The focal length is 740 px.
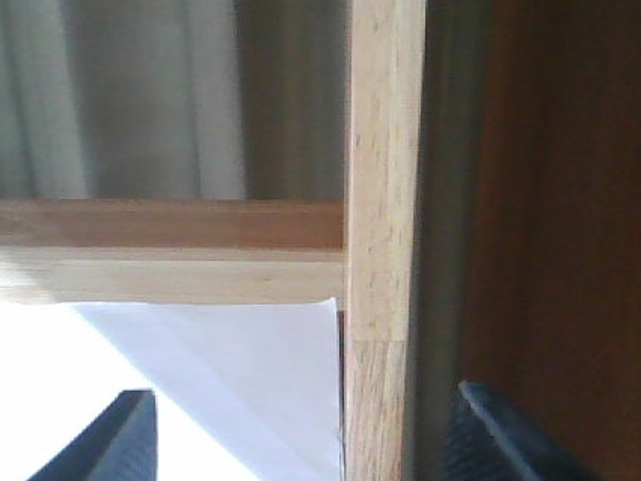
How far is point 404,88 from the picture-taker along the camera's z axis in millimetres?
167

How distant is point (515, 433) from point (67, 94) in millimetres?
546

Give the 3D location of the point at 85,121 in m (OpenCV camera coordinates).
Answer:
(-0.185, -0.094, 0.588)

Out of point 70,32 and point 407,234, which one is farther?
point 70,32

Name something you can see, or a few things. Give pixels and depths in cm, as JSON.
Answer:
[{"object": "wooden upright post", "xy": [385, 219], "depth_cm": 18.0}]

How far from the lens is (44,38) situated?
0.565 m

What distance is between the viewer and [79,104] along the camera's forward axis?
0.584 m

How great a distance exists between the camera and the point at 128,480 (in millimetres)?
101

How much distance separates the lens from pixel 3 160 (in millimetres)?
607

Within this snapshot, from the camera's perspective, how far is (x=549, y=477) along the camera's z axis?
0.090 m

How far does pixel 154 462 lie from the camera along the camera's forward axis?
121mm

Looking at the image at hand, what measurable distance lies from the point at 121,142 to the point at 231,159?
0.088 meters

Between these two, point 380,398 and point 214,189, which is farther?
point 214,189

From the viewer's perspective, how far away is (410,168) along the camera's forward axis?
0.175 m

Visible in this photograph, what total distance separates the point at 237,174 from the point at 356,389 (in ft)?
1.361

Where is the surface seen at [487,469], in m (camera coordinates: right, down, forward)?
(0.023, 0.031, 0.102)

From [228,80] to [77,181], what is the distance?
0.496 ft
